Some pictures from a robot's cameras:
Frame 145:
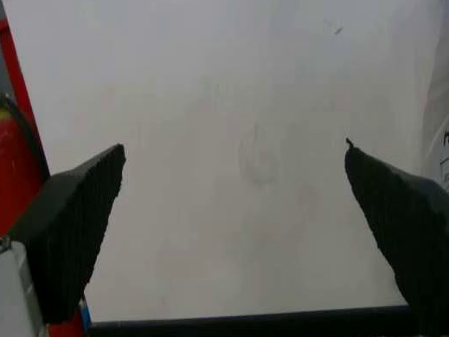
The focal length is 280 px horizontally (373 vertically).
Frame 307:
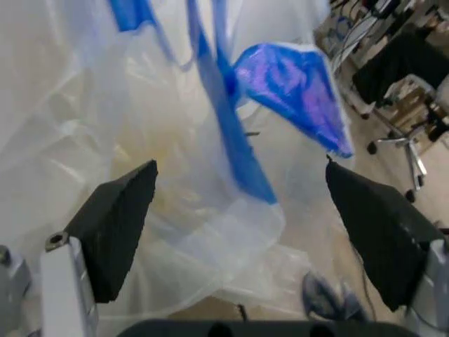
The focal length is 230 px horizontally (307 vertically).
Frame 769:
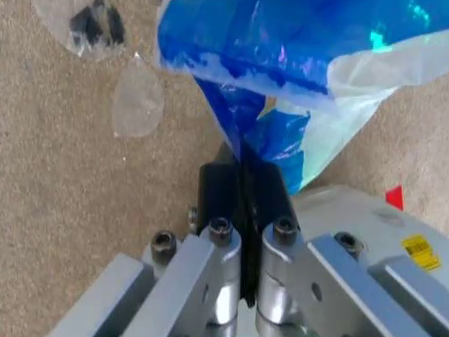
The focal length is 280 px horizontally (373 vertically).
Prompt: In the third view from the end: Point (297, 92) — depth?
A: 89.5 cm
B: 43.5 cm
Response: B

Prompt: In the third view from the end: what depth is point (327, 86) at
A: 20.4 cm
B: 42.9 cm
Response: B

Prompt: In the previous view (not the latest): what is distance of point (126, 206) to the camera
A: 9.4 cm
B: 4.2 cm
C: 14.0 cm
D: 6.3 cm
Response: A

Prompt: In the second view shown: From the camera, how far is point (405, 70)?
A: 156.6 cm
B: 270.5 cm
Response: A

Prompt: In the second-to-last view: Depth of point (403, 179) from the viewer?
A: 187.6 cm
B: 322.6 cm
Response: A

